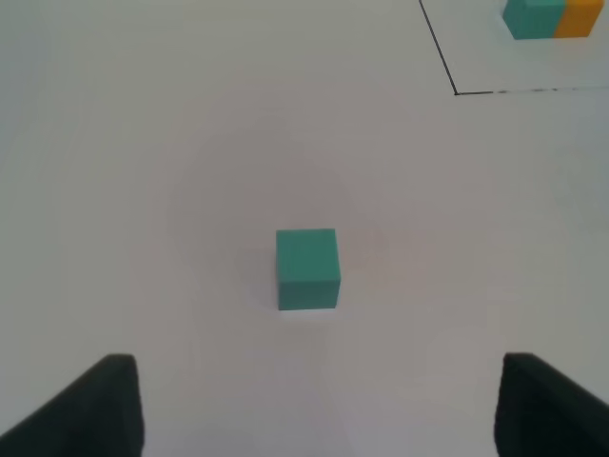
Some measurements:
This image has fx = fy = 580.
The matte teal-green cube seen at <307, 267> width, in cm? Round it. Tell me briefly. The width of the matte teal-green cube seen at <307, 267> is 4 centimetres.
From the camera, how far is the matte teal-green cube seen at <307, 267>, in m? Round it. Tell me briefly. The matte teal-green cube seen at <307, 267> sits 0.33 metres from the camera.
